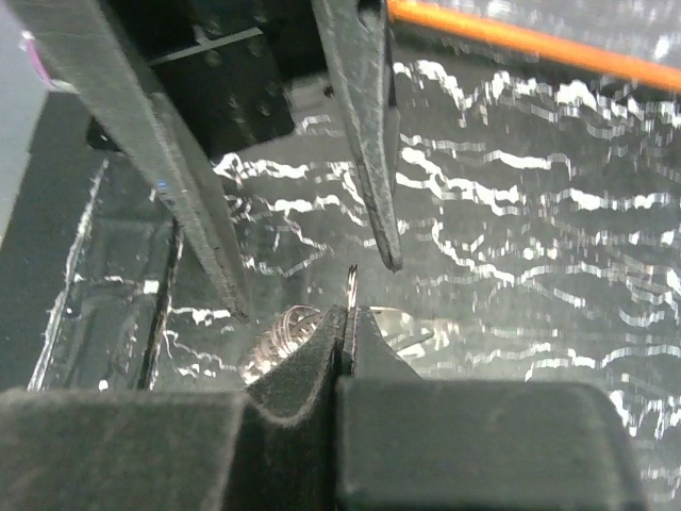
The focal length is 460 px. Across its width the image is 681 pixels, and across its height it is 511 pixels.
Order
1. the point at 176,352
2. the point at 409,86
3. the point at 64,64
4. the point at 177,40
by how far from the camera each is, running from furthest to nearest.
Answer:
the point at 409,86 → the point at 176,352 → the point at 177,40 → the point at 64,64

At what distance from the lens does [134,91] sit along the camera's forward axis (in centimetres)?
13.5

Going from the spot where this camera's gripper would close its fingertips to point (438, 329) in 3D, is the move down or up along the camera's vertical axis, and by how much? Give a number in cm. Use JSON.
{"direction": "down", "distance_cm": 3.8}

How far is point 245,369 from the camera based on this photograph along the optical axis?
1.088ft

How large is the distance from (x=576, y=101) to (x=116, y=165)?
1.417 ft

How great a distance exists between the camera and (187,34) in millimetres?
160

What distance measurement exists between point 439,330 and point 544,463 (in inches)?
12.98

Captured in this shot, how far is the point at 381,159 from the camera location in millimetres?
143

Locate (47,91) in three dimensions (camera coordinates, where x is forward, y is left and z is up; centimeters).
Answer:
(41.3, 25.2, 14.1)

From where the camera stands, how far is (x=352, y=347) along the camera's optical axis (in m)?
0.104

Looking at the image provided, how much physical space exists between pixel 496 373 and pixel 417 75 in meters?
0.289

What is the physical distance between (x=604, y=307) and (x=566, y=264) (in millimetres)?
46

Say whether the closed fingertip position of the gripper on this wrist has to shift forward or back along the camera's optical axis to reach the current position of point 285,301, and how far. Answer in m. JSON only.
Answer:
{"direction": "forward", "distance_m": 0.203}

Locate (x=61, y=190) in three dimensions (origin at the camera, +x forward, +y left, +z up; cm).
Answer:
(37.7, 21.9, 5.1)

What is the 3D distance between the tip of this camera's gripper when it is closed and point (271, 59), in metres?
0.094

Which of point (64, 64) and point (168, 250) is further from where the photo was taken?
point (168, 250)

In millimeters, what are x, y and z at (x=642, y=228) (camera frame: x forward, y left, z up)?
(396, -272, 25)

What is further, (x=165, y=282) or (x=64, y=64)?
(x=165, y=282)

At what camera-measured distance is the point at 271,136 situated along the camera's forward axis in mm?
196

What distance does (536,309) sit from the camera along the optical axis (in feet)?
1.183

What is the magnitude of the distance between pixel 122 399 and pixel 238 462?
0.010 metres

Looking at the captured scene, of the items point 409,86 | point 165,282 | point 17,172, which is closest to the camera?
point 165,282

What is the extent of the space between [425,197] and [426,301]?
94 millimetres

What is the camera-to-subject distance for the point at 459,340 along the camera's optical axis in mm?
348

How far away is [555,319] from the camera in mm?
358

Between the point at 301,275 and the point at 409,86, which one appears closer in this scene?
the point at 301,275

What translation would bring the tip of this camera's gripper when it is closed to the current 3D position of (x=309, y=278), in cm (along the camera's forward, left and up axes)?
(21.1, 2.6, 0.1)
